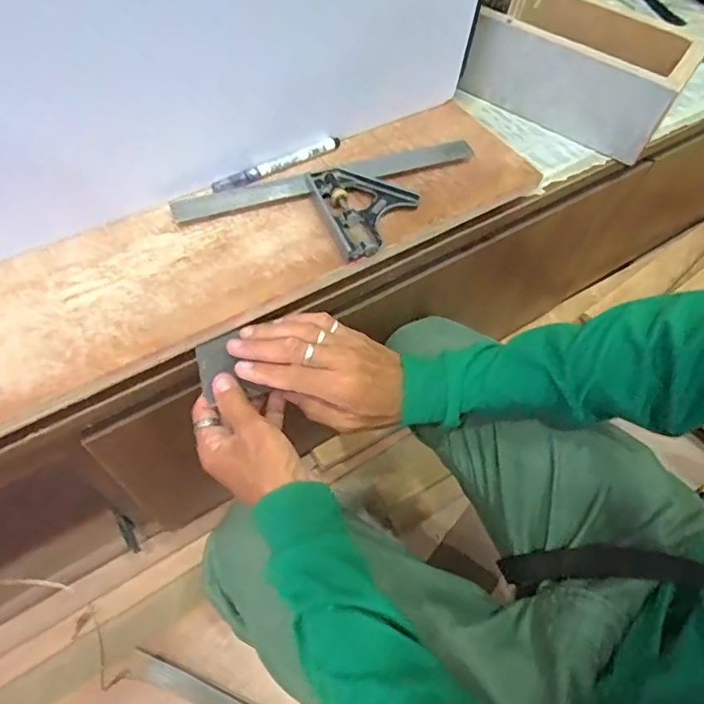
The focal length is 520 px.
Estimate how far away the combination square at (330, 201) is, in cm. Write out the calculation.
Opposite edges: (175, 221), (472, 156)
Physical size ≈ 27.7 cm
Size in pixels = sqrt((472 - 175)^2 + (221 - 156)^2) = 304 px
Depth = focal length * physical size / size in pixels = 520 * 27.7 / 304 = 47.4 cm
